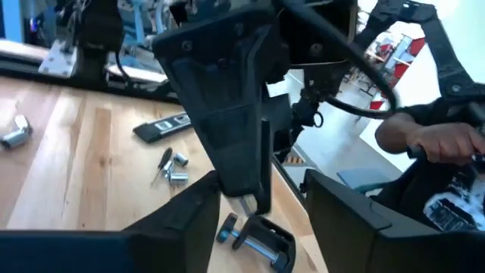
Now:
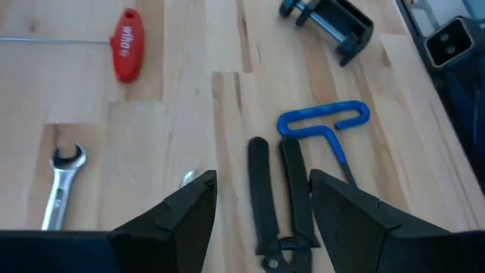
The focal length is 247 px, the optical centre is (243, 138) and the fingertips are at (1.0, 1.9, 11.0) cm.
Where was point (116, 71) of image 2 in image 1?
out of view
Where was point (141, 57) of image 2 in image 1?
out of view
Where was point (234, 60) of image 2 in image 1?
out of view
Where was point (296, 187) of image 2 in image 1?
out of view
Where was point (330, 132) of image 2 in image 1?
out of view
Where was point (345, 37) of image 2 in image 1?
[276, 255]
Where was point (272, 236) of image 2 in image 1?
out of view
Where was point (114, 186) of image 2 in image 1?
out of view
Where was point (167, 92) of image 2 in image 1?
out of view
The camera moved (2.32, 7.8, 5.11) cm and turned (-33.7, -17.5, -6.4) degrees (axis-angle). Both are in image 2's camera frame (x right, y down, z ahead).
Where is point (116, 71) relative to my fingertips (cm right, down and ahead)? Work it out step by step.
Match in image 1: out of view, so can't triangulate
Estimated depth ≈ 20.6 cm
Right of the camera ≈ -10.8 cm
Down from the camera ≈ -5.6 cm
From the fingertips = (right, down, depth) − fingertips = (-10.8, -5.6, 20.6) − (1.0, 1.9, 11.0) = (-11.8, -7.5, 9.6) cm
If I closed now, would that point be between the fingertips? no
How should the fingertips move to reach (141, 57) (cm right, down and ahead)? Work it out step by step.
Match in image 1: out of view, so can't triangulate
Estimated depth ≈ 22.0 cm
Right of the camera = (x − centre x) × depth / focal length = (141 − 243) × 22.0 / 247 = -9.1 cm
Down from the camera = (y − centre y) × depth / focal length = (57 − 138) × 22.0 / 247 = -7.2 cm
From the fingertips = (right, down, depth) − fingertips = (-9.1, -7.2, 22.0) − (1.0, 1.9, 11.0) = (-10.1, -9.1, 11.0) cm
If I closed now, would that point be between the fingertips? no
